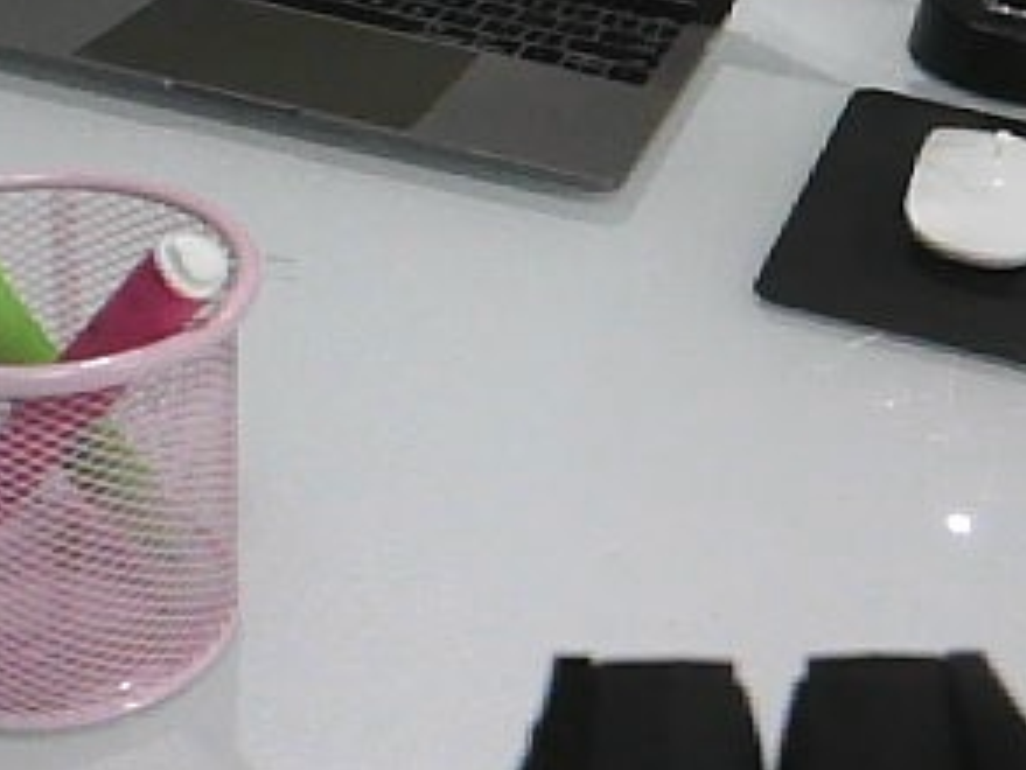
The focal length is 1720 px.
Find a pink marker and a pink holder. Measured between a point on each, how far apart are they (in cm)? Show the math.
Pink marker: pixel (180, 274), depth ~ 34.8 cm
Pink holder: pixel (57, 561), depth ~ 36.7 cm
Offset across the image ~ 6.8 cm
Depth offset = 36.7 - 34.8 = 1.9 cm
Total distance = sqrt(offset across the image**2 + depth offset**2) = sqrt(6.8**2 + 1.9**2) = 7.1 cm
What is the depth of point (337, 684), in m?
0.416
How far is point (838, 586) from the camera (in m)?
0.473
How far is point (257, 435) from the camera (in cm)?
49.6
